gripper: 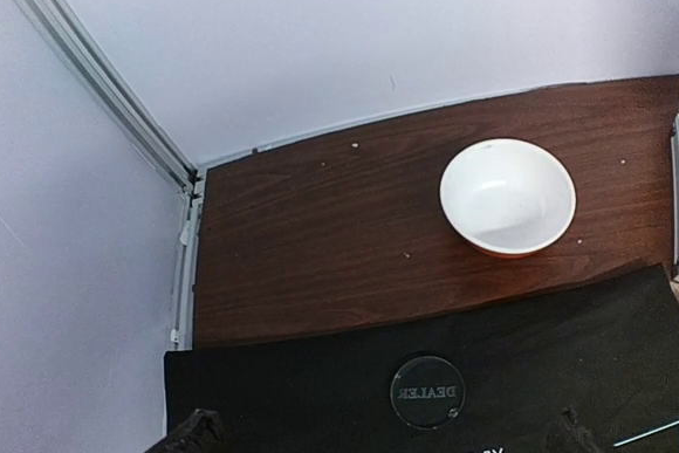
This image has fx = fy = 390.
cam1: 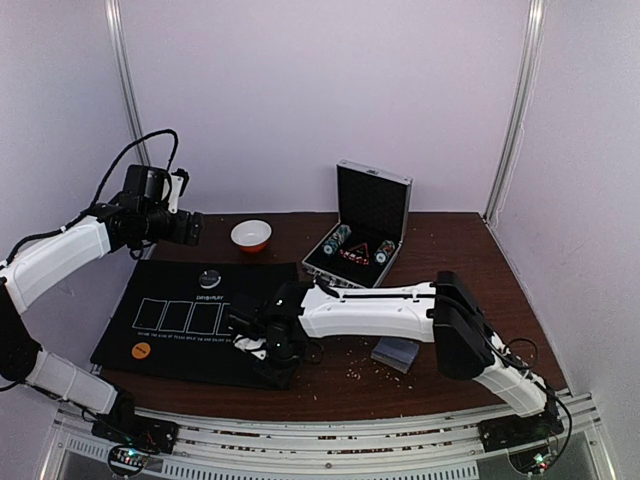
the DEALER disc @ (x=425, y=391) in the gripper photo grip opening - 6.0 centimetres.
